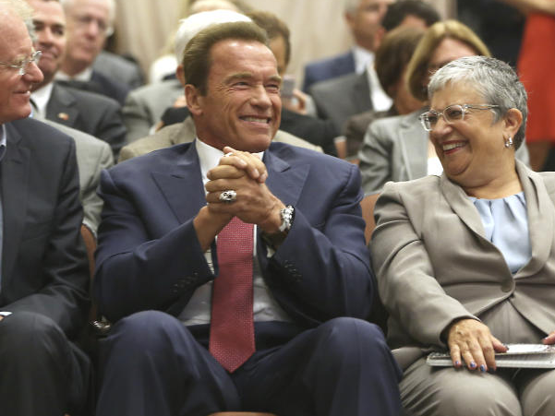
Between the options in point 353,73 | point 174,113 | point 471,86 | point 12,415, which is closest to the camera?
point 12,415

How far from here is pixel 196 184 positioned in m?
6.06

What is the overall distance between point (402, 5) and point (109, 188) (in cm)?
498

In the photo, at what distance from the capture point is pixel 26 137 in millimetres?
6184

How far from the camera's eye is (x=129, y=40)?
13299 mm

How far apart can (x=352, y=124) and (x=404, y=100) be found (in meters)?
0.65

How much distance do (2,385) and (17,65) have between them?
1.10 m

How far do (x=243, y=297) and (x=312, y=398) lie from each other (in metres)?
0.44

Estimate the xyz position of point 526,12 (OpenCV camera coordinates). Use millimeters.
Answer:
(1132, -889, 11142)

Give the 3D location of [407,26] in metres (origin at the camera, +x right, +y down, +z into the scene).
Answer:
(0.49, -0.68, 9.20)

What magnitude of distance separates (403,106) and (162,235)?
2812 millimetres

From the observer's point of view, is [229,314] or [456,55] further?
[456,55]

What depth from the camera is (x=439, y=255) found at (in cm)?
593

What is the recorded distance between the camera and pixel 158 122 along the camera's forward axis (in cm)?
900

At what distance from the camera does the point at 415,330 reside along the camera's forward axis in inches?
223

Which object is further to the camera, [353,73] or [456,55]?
[353,73]

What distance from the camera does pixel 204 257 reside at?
5.51 m

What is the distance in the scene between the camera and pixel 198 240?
552 centimetres

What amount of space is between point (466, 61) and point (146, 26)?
7202 mm

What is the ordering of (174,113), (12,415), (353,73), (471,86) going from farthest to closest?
1. (353,73)
2. (174,113)
3. (471,86)
4. (12,415)

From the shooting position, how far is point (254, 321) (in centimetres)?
583

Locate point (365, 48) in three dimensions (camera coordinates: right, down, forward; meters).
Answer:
(0.44, -0.81, 12.37)

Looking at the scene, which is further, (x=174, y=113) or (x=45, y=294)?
(x=174, y=113)
